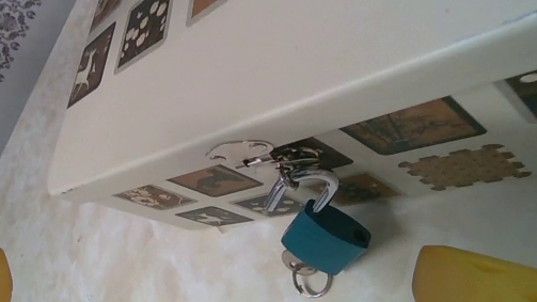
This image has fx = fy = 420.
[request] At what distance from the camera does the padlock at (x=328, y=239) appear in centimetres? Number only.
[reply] 14.2
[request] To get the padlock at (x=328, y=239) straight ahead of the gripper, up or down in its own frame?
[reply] down
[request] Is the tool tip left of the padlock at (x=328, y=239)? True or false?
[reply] True.
